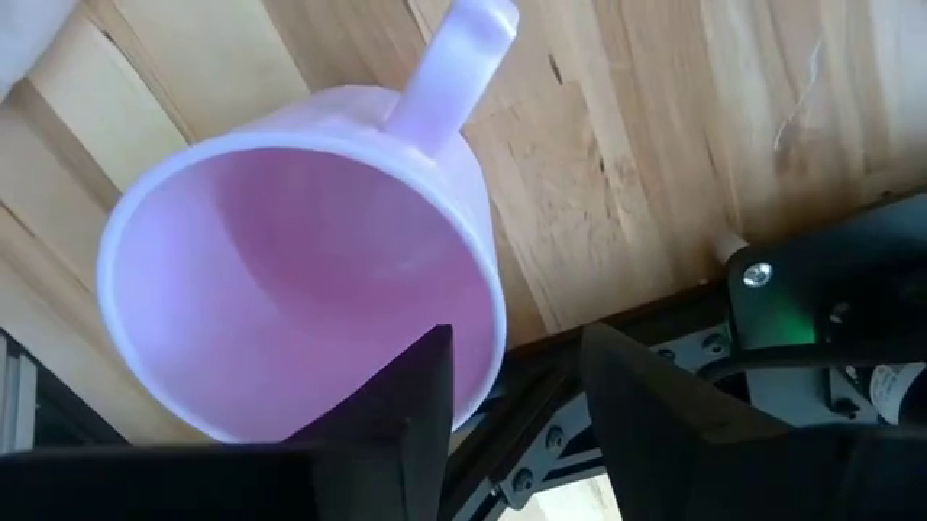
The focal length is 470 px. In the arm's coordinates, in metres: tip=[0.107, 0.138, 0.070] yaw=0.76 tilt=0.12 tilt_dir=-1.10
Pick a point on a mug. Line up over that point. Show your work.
Mug: pixel (303, 275)
Going straight down, the gripper lands at: (509, 210)
Gap right in the picture: about -0.075 m
Gap up in the picture: about -0.015 m
Picture right, in the arm's axes = (cos(yaw), sin(yaw)) = (cos(0.76), sin(0.76)) = (0.725, 0.689)
Picture up, in the arm's axes = (-sin(yaw), cos(yaw)) = (-0.689, 0.725)
Move = gap right * picture right + gap up * picture up = -0.075 * (0.725, 0.689) + (-0.015) * (-0.689, 0.725) = (-0.044, -0.063) m
New position = tip + move = (0.107, 0.138) + (-0.044, -0.063) = (0.063, 0.075) m
Distance to move = sqrt((-0.044)^2 + (-0.063)^2) = 0.077 m
Already lined up (within 0.02 m)? 0.077 >= 0.02, so no
